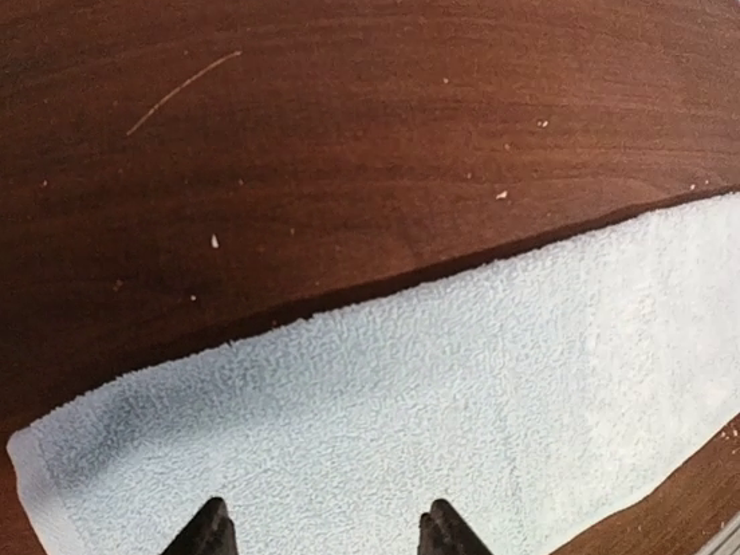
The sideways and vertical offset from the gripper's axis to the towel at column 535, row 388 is 92 mm to the right and 28 mm down.
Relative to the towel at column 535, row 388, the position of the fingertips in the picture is lower.
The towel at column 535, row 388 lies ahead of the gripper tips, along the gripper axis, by 85 mm.
